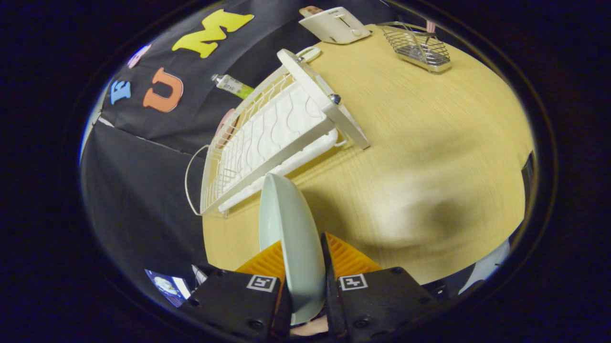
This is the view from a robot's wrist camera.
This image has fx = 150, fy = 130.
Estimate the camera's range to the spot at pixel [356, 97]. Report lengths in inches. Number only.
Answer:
8.1
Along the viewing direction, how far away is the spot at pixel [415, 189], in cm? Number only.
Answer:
11.9
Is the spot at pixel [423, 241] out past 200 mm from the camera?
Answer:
No
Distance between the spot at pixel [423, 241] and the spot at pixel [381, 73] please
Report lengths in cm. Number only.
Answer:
28.7
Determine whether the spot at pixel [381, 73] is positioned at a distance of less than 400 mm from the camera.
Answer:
Yes
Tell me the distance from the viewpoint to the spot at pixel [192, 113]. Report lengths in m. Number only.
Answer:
0.621
